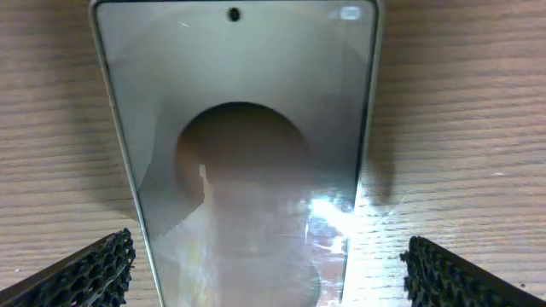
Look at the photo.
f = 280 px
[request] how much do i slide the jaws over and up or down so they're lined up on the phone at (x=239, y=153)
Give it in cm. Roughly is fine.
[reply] left: 1 cm and up: 3 cm
